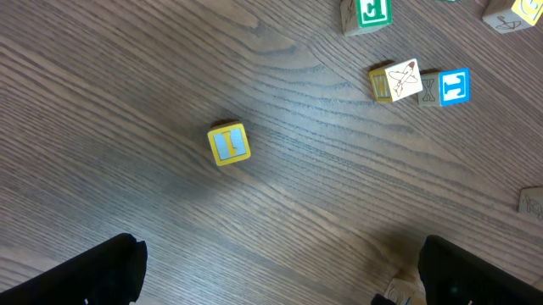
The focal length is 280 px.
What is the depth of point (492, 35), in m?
0.28
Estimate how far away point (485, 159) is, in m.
0.30
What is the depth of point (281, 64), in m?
0.25
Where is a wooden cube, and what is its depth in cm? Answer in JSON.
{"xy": [394, 79], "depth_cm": 23.7}
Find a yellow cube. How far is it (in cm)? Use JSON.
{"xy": [226, 135], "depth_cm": 22.4}
